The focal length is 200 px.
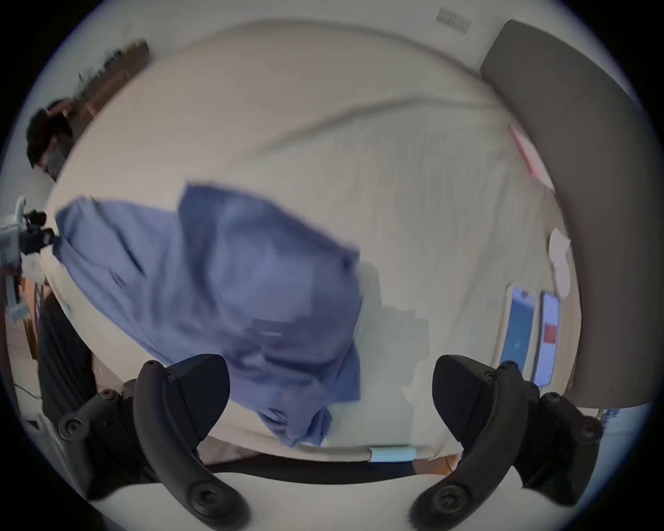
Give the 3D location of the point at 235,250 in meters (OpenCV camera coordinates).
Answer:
(-0.094, -0.015, 0.176)

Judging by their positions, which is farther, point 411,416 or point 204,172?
point 204,172

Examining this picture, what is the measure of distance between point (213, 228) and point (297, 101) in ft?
0.758

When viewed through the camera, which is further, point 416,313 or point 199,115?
point 199,115

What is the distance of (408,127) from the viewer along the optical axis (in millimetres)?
238

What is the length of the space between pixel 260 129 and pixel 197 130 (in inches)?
4.48

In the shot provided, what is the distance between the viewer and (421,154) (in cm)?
22.7

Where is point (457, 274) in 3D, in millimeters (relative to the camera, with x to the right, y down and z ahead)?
(143, 10, 195)

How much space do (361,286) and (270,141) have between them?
0.207 m

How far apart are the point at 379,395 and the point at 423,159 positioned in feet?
0.956

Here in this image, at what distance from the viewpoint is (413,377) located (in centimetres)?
16.9

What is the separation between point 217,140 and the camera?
0.668ft

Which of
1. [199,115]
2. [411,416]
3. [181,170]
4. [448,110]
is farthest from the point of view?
[448,110]

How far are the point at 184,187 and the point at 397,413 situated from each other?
358 mm

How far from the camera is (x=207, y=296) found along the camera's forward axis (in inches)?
6.52

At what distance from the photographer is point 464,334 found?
181mm

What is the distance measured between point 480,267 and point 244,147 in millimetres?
332

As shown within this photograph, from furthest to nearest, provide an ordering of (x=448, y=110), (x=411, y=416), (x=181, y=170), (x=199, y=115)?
(x=448, y=110) → (x=199, y=115) → (x=181, y=170) → (x=411, y=416)

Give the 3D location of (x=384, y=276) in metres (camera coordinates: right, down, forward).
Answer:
(0.051, 0.011, 0.188)

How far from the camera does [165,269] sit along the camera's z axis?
165 millimetres

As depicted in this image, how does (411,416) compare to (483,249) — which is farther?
(483,249)

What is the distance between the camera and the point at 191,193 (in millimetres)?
185

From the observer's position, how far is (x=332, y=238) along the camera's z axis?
0.620 ft
